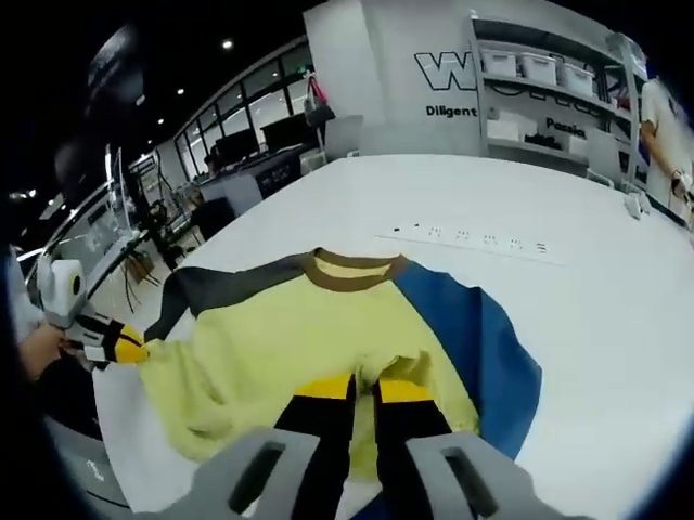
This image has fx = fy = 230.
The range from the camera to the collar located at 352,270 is 282 mm.
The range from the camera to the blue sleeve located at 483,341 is 151 mm.
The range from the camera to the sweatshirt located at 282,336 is 221 mm.
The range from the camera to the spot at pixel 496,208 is 362 mm.
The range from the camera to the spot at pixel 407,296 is 231 mm.
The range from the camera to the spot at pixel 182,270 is 300 mm.
